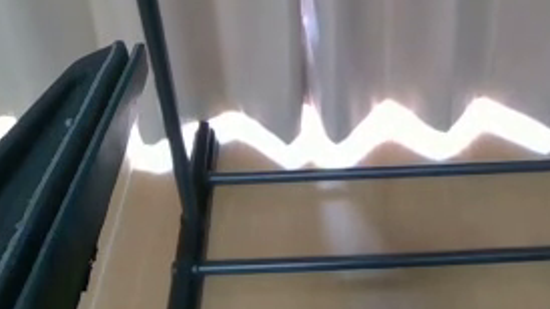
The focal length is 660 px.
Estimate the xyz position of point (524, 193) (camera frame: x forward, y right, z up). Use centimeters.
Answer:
(98.5, 38.1, -5.8)

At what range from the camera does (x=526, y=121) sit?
104.5 centimetres

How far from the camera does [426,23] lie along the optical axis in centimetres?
91.8

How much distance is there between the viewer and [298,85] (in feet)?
3.329

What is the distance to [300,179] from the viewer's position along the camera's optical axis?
3.428ft

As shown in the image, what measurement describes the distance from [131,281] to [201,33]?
14.72 inches

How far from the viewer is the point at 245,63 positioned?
1.019m

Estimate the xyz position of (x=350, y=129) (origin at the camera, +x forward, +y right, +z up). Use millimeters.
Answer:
(1072, 123, 45)

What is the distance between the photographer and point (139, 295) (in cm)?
94.0

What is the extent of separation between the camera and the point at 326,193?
1.029 m

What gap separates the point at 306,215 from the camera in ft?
3.290

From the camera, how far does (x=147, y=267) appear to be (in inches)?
38.13

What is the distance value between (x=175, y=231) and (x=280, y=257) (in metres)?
0.168

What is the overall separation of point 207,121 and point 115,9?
10.32 inches

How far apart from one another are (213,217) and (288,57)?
0.268 meters

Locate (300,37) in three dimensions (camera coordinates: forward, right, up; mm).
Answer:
(952, 37, 175)
